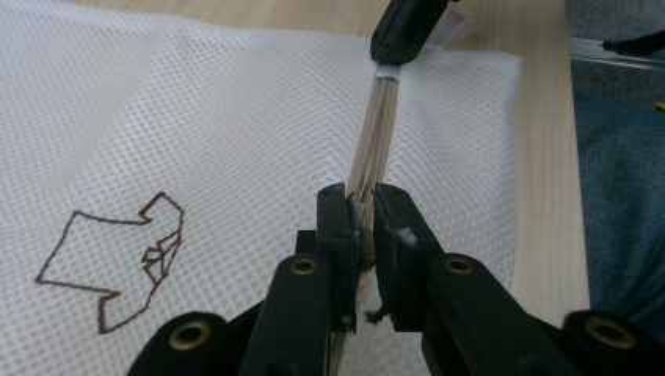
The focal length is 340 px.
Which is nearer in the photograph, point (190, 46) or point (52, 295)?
point (52, 295)

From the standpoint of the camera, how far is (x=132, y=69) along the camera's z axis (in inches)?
8.09

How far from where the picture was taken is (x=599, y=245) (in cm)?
21.5

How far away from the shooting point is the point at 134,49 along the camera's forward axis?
0.216 metres

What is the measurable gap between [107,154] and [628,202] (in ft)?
0.995

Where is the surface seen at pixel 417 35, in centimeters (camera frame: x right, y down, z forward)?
(4.4, -7.9, 17.5)

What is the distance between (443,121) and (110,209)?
0.556 ft

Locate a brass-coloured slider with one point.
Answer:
[364, 249]

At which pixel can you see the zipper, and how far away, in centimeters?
(377, 137), 17.1 centimeters

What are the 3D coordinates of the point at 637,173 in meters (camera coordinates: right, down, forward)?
(0.186, -0.009, 0.206)

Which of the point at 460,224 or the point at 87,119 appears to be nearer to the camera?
the point at 460,224

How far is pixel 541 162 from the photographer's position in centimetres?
17.0

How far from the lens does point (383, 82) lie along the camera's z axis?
0.187 metres

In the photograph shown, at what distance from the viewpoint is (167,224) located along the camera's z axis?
0.159 m

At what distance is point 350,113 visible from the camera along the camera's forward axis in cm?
17.9

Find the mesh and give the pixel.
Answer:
[195,118]

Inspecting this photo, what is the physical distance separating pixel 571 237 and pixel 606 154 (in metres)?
0.104

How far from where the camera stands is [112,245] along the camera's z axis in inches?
6.12

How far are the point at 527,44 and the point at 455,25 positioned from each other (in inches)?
2.08
